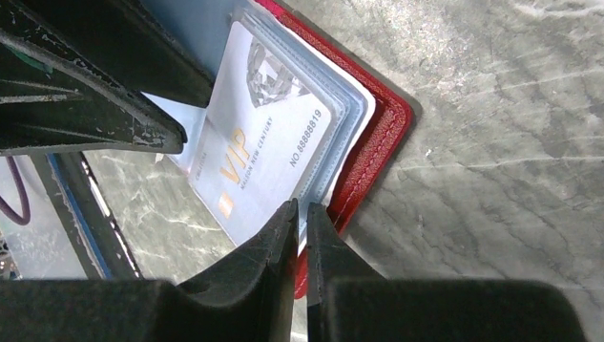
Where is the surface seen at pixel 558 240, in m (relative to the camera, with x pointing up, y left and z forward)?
(-0.018, -0.066, 0.103)

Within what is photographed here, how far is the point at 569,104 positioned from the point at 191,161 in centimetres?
15.8

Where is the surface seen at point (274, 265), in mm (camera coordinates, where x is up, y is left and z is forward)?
(-20, 6, 89)

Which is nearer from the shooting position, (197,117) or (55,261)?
(197,117)

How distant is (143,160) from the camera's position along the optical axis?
25.6 cm

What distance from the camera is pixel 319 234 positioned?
4.20 inches

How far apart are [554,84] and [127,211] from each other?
279 mm

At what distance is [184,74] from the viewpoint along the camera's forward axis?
171 mm

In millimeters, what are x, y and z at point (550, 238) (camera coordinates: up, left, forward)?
(-17, -64, 105)

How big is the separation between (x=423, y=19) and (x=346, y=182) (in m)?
0.057

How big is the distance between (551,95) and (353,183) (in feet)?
0.212

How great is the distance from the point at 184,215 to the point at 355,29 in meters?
0.157

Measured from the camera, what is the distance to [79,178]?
348mm

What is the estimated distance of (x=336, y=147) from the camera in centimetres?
13.5

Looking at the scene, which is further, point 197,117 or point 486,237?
point 197,117

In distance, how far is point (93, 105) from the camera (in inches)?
5.96

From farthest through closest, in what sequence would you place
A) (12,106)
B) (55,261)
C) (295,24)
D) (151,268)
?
(55,261), (151,268), (12,106), (295,24)

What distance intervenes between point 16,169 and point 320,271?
0.507 metres

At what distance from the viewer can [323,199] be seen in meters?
0.144

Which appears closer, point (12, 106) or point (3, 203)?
point (12, 106)

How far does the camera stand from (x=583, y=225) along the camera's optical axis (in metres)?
0.098

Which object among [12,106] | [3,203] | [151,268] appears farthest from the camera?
[3,203]

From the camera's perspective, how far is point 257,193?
16.9cm
